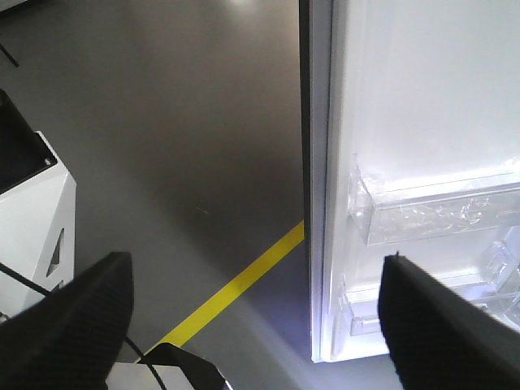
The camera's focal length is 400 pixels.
planar gripper move to the fridge near (410, 81) (cm) = right by 13.2 and up by 2.9
